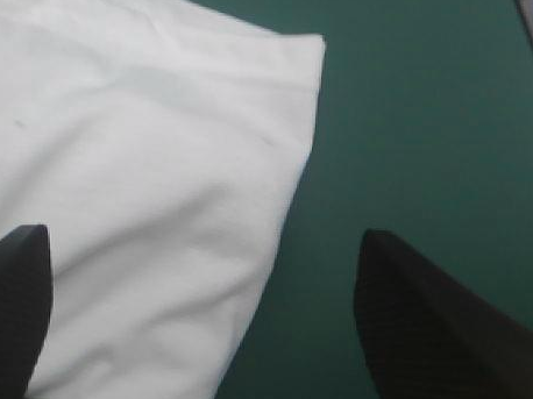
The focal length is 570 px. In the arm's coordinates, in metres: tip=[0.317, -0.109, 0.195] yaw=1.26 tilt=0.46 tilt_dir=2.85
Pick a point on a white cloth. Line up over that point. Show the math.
White cloth: pixel (61, 122)
Where the gripper would land: (202, 220)
Offset right in the picture ≈ -0.060 m
Offset up in the picture ≈ 0.040 m
Picture right, in the arm's axes = (cos(yaw), sin(yaw)) = (cos(1.26), sin(1.26)) = (0.306, 0.952)
Picture up, in the arm's axes = (-sin(yaw), cos(yaw)) = (-0.952, 0.306)
Move = offset right × picture right + offset up × picture up = -0.060 × (0.306, 0.952) + 0.040 × (-0.952, 0.306) = (-0.056, -0.045) m
Target = tip + move = (0.317, -0.109) + (-0.056, -0.045) = (0.261, -0.154) m
Length of the move = √((-0.056)² + (-0.045)²) = 0.072 m
Lined up before moving (within 0.02 m)? 0.072 ≥ 0.02, so no
